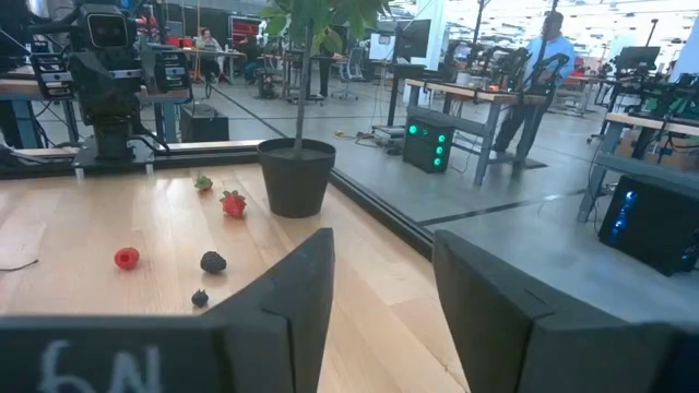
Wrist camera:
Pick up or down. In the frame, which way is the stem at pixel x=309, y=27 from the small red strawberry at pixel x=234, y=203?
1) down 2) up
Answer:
2
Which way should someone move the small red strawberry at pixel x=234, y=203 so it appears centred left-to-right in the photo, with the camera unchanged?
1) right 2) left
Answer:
1
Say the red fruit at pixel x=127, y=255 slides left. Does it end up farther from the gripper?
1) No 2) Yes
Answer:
2
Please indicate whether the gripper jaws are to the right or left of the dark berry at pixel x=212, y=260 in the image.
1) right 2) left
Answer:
1
